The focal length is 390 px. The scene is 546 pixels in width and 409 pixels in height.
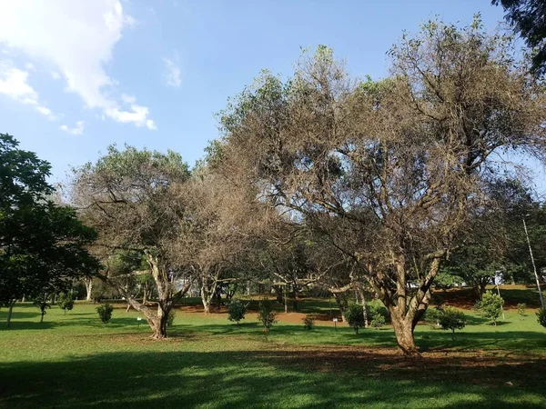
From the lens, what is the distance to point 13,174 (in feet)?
29.3

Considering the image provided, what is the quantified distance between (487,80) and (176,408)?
11.7m

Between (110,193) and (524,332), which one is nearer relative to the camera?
(110,193)

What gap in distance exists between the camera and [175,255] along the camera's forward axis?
1934 cm

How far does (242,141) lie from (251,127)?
0.65m

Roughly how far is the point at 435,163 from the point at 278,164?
5122mm

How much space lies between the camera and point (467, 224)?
11930 millimetres

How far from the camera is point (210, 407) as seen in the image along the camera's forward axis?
689 centimetres

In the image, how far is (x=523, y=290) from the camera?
2547 inches

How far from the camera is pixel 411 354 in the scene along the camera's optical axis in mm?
13688

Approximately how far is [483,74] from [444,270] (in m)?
37.9

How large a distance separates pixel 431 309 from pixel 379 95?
27730 millimetres

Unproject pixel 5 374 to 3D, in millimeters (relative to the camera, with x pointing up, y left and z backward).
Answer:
(-4641, 7304, -10664)

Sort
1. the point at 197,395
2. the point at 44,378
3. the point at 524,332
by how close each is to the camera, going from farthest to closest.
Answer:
the point at 524,332 > the point at 44,378 > the point at 197,395

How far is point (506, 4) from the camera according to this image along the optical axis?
885cm

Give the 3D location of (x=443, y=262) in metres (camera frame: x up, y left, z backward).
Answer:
(-2.25, -6.63, -15.16)

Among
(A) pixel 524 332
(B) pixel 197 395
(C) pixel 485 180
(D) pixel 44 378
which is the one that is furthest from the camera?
(A) pixel 524 332

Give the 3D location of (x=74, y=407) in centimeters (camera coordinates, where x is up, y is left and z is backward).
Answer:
(-367, 359, -704)

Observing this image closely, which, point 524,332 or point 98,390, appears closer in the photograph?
point 98,390

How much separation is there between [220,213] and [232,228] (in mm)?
862

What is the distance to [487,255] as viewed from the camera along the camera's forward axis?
15.5 metres

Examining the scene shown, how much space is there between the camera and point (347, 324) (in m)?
36.8

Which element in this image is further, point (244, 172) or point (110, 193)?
point (110, 193)
